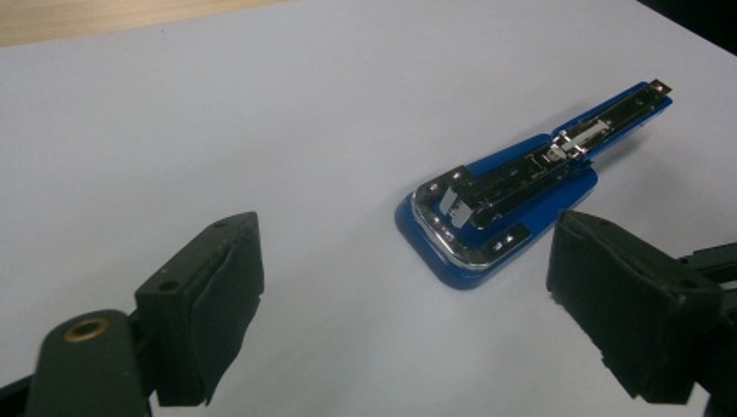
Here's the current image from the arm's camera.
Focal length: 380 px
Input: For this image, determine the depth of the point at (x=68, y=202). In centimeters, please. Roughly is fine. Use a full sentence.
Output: The depth of the point at (x=68, y=202) is 17 cm.
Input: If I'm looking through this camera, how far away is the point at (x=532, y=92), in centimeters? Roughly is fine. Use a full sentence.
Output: The point at (x=532, y=92) sits 30 cm from the camera.
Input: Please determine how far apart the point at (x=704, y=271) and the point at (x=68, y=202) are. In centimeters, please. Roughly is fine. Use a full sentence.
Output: The distance separating the point at (x=704, y=271) and the point at (x=68, y=202) is roughly 31 cm.
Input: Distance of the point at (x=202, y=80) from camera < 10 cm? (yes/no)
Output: no
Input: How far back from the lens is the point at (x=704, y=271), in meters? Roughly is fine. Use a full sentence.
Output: The distance from the camera to the point at (x=704, y=271) is 0.19 m.
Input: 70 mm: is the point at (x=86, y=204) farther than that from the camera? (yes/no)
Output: yes
